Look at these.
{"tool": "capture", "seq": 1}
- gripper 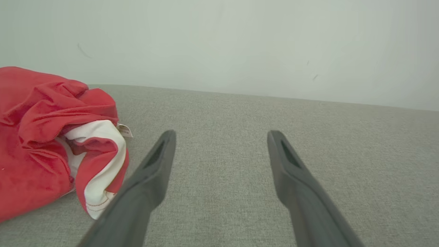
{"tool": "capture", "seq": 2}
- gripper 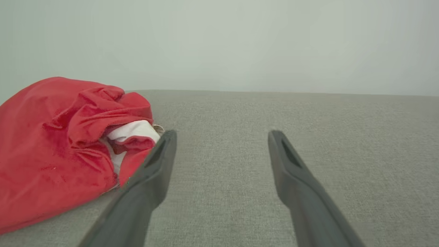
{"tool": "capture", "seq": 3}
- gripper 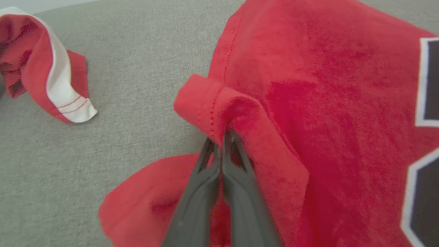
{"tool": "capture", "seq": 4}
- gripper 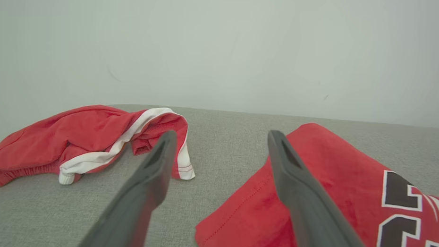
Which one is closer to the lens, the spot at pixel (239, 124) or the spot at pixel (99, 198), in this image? The spot at pixel (99, 198)
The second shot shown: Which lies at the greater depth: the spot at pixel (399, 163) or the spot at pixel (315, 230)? The spot at pixel (399, 163)
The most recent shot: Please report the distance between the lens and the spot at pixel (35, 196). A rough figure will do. Roughly 0.25 m
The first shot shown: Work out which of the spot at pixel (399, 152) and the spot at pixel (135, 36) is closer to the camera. The spot at pixel (399, 152)
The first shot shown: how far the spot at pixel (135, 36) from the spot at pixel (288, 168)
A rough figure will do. Roughly 0.52 m
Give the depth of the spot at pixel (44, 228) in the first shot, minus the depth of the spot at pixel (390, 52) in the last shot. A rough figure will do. -0.37 m
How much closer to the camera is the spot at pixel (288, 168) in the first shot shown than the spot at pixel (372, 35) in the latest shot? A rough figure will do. 0.46 m
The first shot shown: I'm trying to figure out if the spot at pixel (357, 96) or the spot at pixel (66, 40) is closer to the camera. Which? The spot at pixel (66, 40)
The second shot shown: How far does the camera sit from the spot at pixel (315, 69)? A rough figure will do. Roughly 0.57 m
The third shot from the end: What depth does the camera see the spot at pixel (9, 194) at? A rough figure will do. Roughly 0.20 m
